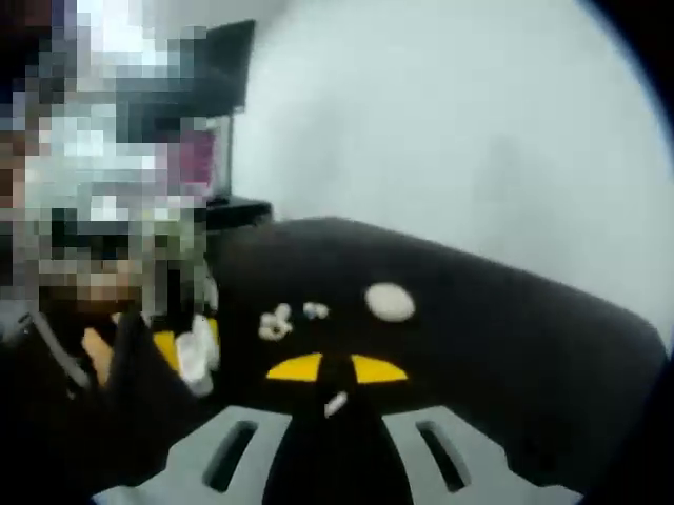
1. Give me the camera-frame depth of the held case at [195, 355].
0.135 m
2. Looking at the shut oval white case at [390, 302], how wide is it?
0.056 m
